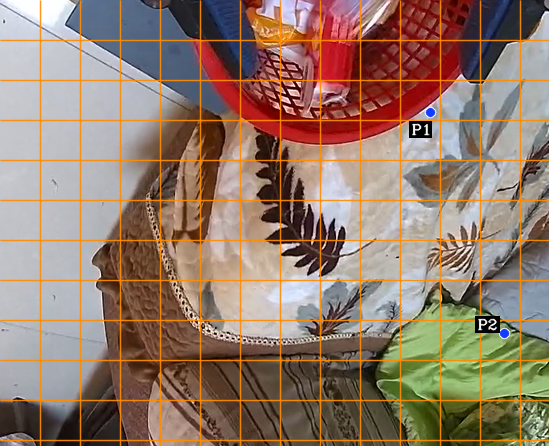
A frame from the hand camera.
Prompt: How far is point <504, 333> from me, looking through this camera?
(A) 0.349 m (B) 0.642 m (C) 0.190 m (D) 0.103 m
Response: (B) 0.642 m

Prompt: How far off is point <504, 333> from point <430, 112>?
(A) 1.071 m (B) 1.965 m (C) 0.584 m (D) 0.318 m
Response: (C) 0.584 m

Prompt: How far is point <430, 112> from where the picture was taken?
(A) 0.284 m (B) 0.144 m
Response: (A) 0.284 m

